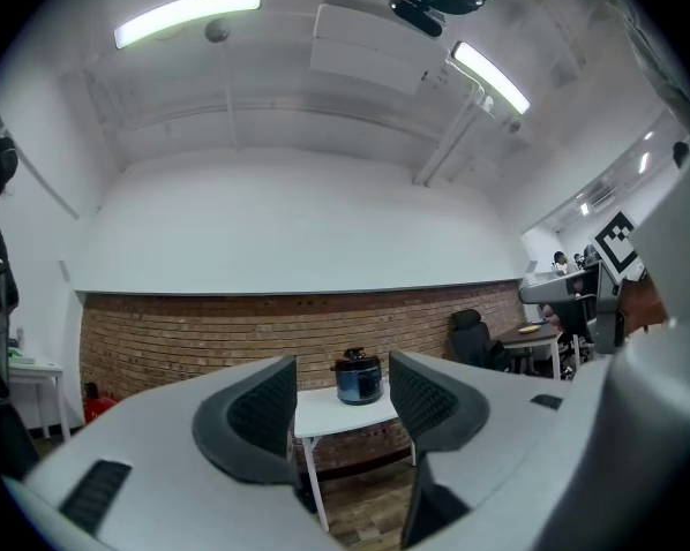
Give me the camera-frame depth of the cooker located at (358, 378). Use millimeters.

774 millimeters.

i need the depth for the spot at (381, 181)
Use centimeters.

181.3 centimeters.

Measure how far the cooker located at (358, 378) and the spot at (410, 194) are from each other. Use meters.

1.945 meters.

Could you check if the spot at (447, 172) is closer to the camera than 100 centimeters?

Nope.

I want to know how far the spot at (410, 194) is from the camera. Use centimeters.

186.4 centimeters.

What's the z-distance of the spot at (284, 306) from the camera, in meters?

1.234 meters.

